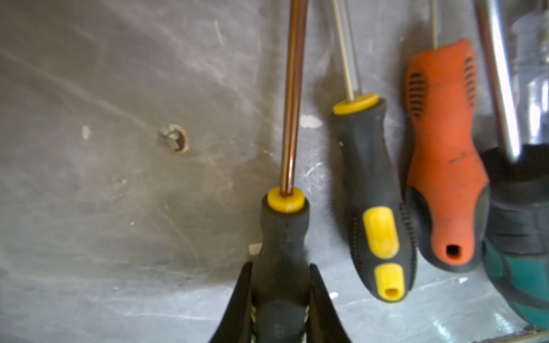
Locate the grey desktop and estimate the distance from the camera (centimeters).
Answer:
(119, 178), 7.1 centimeters

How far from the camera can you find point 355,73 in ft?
0.208

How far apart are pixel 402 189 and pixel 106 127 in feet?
0.390

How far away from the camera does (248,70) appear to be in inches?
2.49

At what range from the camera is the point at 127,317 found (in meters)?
0.095

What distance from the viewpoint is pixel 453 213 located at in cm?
7.4

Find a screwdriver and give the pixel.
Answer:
(283, 232)

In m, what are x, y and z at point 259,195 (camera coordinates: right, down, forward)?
(-0.007, 0.011, 0.080)

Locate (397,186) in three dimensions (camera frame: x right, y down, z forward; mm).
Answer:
(44, 7, 70)

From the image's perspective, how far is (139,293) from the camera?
0.090 meters

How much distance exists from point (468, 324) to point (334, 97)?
0.591 feet

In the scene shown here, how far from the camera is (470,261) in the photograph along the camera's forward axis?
0.079 meters

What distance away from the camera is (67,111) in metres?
0.061

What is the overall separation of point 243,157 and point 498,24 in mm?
95

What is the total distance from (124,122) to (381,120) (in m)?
0.086

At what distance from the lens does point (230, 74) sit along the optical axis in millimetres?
63
